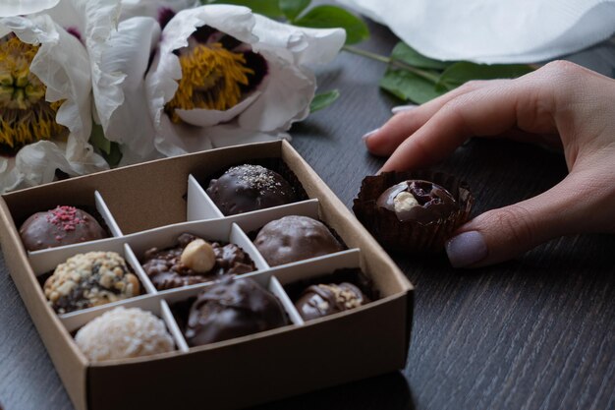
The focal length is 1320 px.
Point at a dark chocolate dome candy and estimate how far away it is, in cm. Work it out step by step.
Pixel: (232, 312)
Endpoints: (188, 322), (279, 302)
Apparent size = √((279 − 188)² + (322 − 302)²) = 93 px
Physical size ≈ 2.8 cm
Distance from the camera = focal length × physical size ÷ apparent size = 1320 × 2.8 ÷ 93 = 39.7 cm
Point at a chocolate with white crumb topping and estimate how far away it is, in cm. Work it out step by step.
Pixel: (250, 190)
Endpoints: (207, 191), (292, 188)
Apparent size = √((292 − 207)² + (191 − 188)²) = 85 px
Physical size ≈ 3.0 cm
Distance from the camera = focal length × physical size ÷ apparent size = 1320 × 3.0 ÷ 85 = 46.6 cm
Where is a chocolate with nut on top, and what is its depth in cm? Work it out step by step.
Pixel: (194, 263)
Endpoints: (143, 267), (251, 258)
Apparent size = √((251 − 143)² + (267 − 258)²) = 108 px
Physical size ≈ 3.5 cm
Distance from the camera = focal length × physical size ÷ apparent size = 1320 × 3.5 ÷ 108 = 42.8 cm
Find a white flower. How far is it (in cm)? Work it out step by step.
Pixel: (215, 78)
Endpoints: (111, 115), (337, 52)
Apparent size = √((337 − 111)² + (115 − 52)²) = 235 px
Physical size ≈ 9.4 cm
Distance from the camera = focal length × physical size ÷ apparent size = 1320 × 9.4 ÷ 235 = 52.8 cm
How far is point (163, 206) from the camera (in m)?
0.481
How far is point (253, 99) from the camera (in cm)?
53.7
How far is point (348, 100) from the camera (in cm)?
59.3
